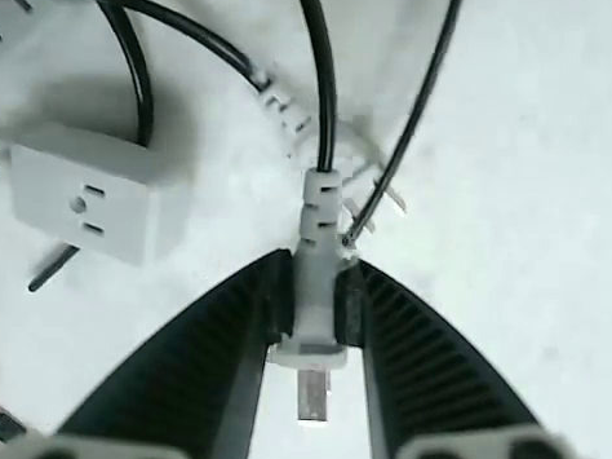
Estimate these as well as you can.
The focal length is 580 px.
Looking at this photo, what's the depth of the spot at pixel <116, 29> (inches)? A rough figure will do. about 6 in
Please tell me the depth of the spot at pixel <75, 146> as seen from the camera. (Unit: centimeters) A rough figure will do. about 16 cm
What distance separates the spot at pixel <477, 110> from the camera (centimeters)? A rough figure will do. about 16 cm
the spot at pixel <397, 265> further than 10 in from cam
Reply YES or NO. NO
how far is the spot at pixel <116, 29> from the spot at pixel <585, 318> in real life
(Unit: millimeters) about 169 mm
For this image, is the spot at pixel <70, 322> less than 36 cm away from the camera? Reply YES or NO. YES
